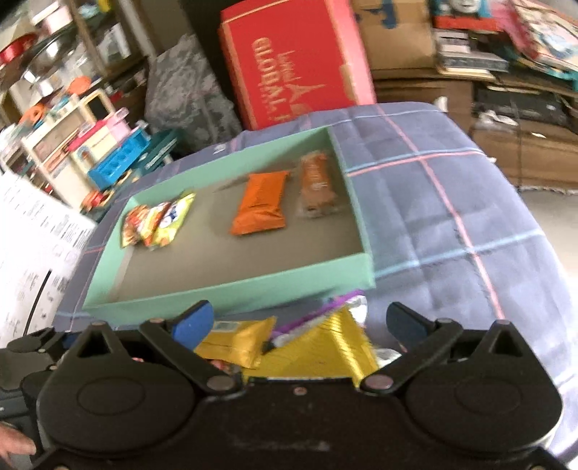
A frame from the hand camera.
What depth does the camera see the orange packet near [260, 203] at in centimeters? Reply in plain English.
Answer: The orange packet near [260, 203] sits about 34.5 cm away.
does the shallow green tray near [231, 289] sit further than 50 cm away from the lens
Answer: no
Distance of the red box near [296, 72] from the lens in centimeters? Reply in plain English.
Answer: The depth is 56.6 cm.
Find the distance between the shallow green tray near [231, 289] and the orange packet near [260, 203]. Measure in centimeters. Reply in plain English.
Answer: Estimated: 14.2 cm.
